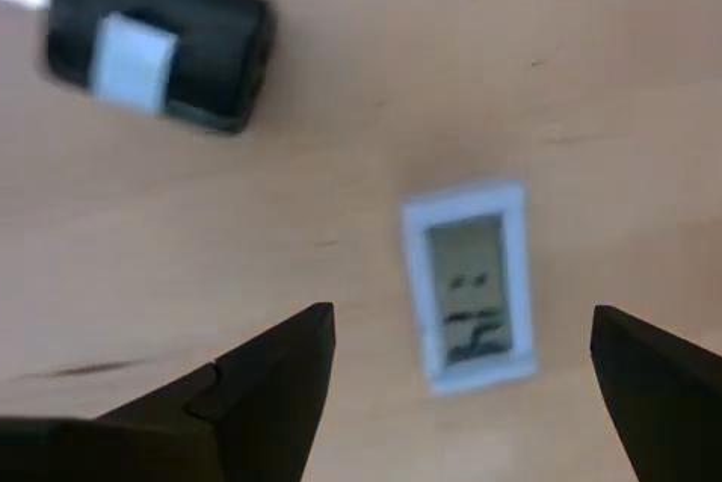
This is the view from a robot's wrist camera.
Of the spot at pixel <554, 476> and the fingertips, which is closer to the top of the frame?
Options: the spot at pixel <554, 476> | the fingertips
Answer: the fingertips
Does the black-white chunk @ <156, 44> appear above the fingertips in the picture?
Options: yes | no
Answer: yes
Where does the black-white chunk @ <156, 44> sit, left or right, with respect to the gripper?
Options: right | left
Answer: left
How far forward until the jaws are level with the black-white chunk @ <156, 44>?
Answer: 0.8 cm
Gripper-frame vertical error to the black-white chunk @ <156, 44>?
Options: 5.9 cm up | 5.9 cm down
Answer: 5.9 cm up
